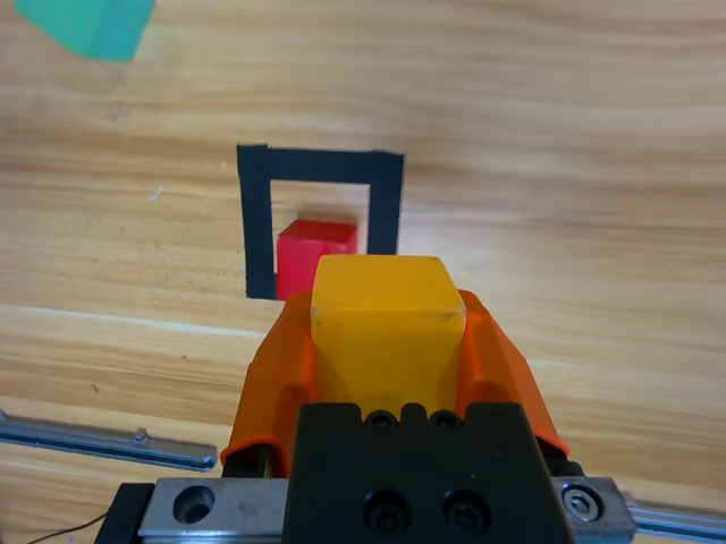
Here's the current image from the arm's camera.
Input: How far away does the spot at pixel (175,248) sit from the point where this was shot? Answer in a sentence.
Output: Relative to the camera, the spot at pixel (175,248) sits at a depth of 30.4 centimetres.
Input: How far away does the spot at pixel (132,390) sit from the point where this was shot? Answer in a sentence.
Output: Relative to the camera, the spot at pixel (132,390) sits at a depth of 36.0 centimetres.
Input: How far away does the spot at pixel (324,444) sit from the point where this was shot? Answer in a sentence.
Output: Relative to the camera, the spot at pixel (324,444) sits at a depth of 7.5 centimetres.
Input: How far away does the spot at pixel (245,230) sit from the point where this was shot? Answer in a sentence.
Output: Relative to the camera, the spot at pixel (245,230) sits at a depth of 29.2 centimetres.
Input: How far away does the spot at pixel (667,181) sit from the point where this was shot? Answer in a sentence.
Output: Relative to the camera, the spot at pixel (667,181) sits at a depth of 24.6 centimetres.
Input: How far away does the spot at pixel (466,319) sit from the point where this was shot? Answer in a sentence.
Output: Relative to the camera, the spot at pixel (466,319) sits at a depth of 12.3 centimetres.
